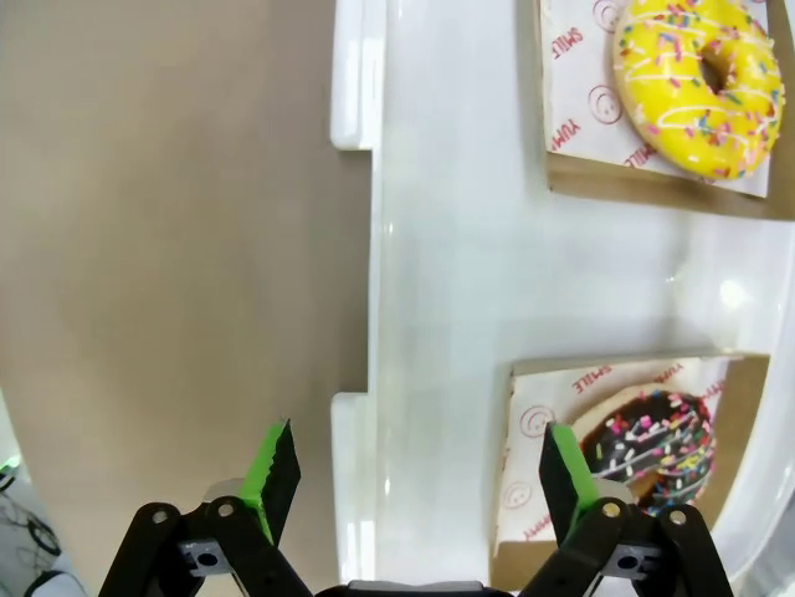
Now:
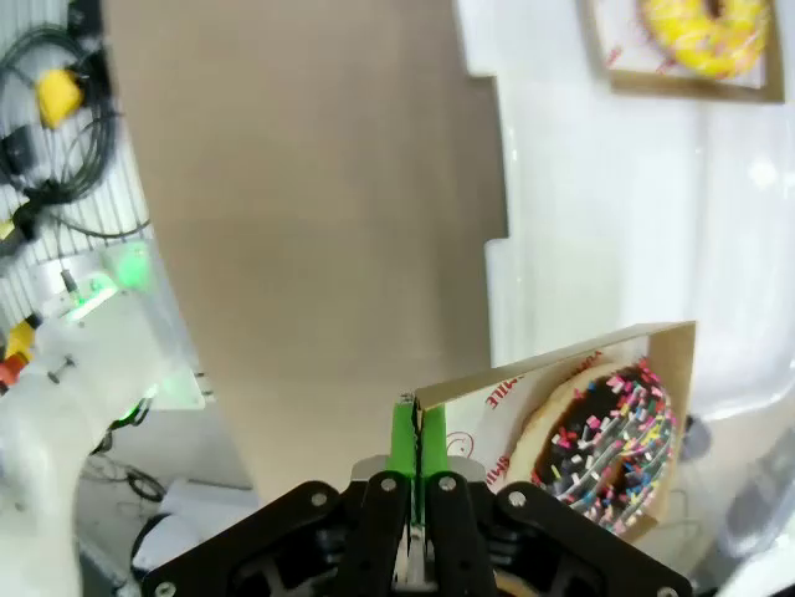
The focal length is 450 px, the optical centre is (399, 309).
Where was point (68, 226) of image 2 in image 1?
out of view
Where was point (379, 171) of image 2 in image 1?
[207, 271]
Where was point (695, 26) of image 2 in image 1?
[690, 97]
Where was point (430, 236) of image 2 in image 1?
[269, 371]
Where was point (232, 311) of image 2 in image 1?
[48, 412]
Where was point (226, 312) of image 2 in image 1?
[43, 412]
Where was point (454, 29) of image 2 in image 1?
[331, 78]
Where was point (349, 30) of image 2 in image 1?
[196, 71]
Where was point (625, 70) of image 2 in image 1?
[578, 157]
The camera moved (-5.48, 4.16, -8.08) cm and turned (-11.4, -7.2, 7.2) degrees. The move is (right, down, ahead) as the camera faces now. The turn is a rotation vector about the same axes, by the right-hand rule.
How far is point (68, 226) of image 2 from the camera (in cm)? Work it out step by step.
Match in image 1: out of view, so can't triangulate
Depth ≈ 45.2 cm
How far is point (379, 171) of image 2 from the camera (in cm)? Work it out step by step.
Match in image 1: (207, 271)
Lens distortion: too large to triangulate
Depth ≈ 27.8 cm
